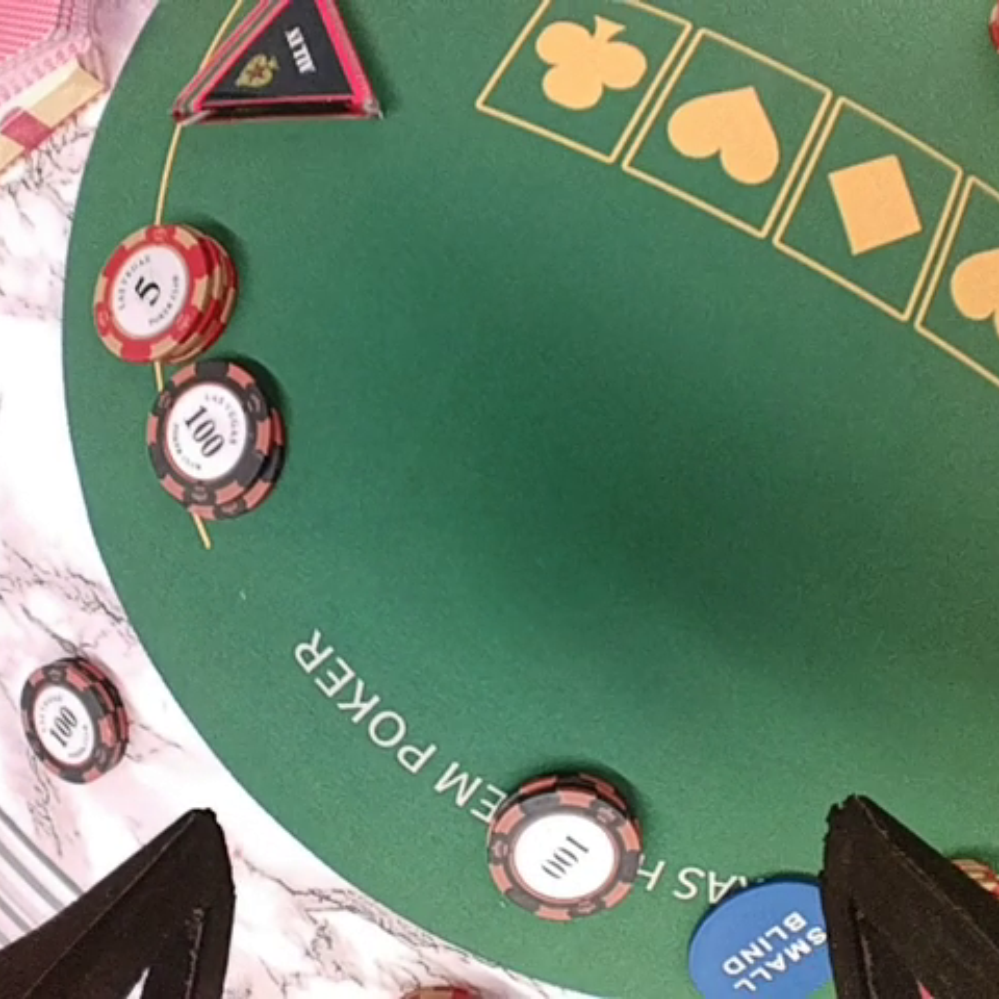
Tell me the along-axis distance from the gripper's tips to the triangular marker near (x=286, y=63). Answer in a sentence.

Depth-wise, along the approach, the triangular marker near (x=286, y=63) lies in front of the fingers by 6.3 inches.

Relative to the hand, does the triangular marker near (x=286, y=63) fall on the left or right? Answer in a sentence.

Relative to the end effector, the triangular marker near (x=286, y=63) falls on the left.

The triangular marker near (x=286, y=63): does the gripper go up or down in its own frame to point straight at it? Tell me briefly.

Move up.

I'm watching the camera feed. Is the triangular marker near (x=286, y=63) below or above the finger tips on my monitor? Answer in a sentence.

The triangular marker near (x=286, y=63) appears above the finger tips in the photo.

